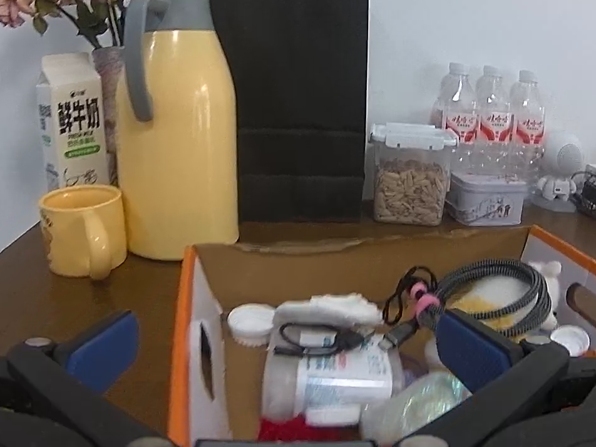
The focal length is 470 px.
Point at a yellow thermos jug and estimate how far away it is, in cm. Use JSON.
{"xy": [180, 129], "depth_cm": 47.2}
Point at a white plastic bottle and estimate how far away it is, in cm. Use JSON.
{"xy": [328, 379], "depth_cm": 25.3}
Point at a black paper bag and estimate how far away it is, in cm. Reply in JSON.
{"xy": [297, 99], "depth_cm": 60.7}
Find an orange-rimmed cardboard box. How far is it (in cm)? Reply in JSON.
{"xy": [183, 330], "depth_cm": 24.9}
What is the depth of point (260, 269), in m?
0.384
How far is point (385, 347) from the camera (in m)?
0.281
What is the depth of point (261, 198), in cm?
63.5
